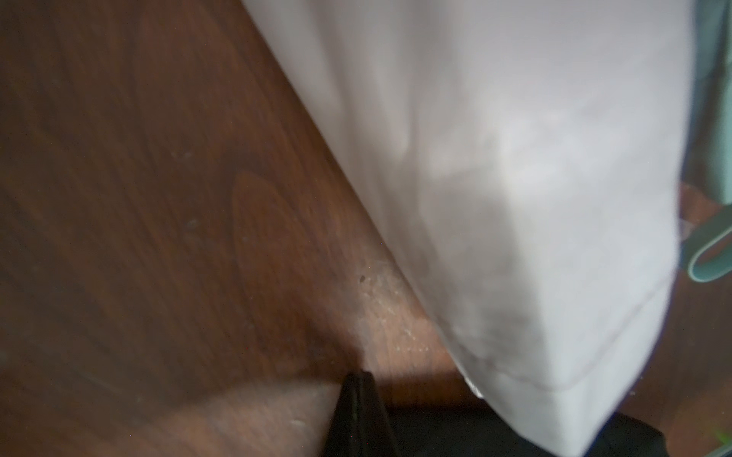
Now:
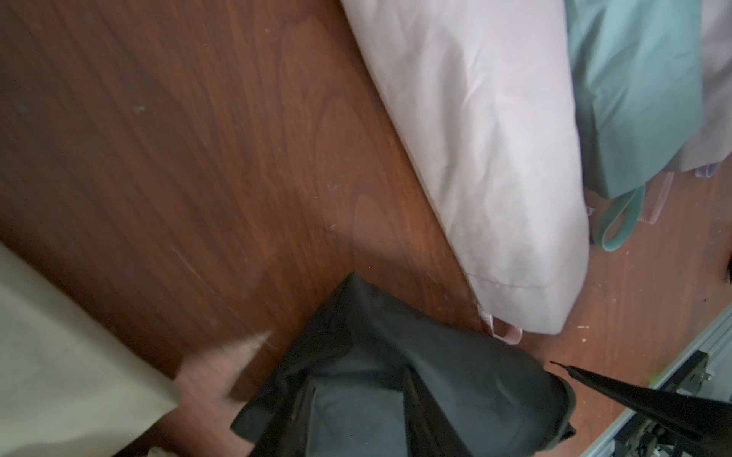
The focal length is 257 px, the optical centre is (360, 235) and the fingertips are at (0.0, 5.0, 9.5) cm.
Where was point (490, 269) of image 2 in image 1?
[453, 326]
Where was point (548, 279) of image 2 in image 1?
[562, 377]
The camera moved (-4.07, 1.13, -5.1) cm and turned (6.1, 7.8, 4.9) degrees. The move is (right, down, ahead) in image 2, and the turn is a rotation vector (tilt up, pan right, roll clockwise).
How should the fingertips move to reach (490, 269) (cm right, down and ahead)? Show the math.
Same point in image 1: (453, 326)
Lens distortion: small
With the camera's turn undone = (453, 326) rotated by (-6.1, -7.8, -4.9) degrees = (427, 347)
Disparity in y = 347 - 269 = 78 px
Pixels from centre = 347 - 235 = 112 px
Depth = (focal length * move down - pixels from centre * move ahead) / disparity = (257 * 1.13 - 112 * (-5.1)) / 78 = (290.41 - (-571.2)) / 78 = 861.61 / 78 = 11.0 cm
Right of the camera ≈ 5.6 cm
Down from the camera ≈ 1.3 cm
From the fingertips = (right, down, depth) - fingertips = (5.6, 1.3, 11.0) - (0.0, 5.0, 9.5) = (5.6, -3.7, 1.5) cm
Between the fingers? no
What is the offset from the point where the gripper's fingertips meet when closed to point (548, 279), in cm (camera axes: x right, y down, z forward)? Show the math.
Same point in image 1: (562, 377)
Lens distortion: small
With the camera's turn undone = (562, 377) rotated by (-6.1, -7.8, -4.9) degrees = (532, 383)
Disparity in y = 383 - 279 = 104 px
Pixels from centre = 383 - 235 = 148 px
Depth = (focal length * move down - pixels from centre * move ahead) / disparity = (257 * 1.13 - 148 * (-5.1)) / 104 = (290.41 - (-754.8)) / 104 = 1045.21 / 104 = 10.1 cm
Right of the camera = (x - centre x) * depth / focal length = (548 - 360) * 10.1 / 257 = 7.4 cm
Down from the camera = (y - centre y) * depth / focal length = (279 - 235) * 10.1 / 257 = 1.7 cm
From the fingertips = (right, down, depth) - fingertips = (7.4, 1.7, 10.1) - (0.0, 5.0, 9.5) = (7.4, -3.3, 0.6) cm
Between the fingers? no
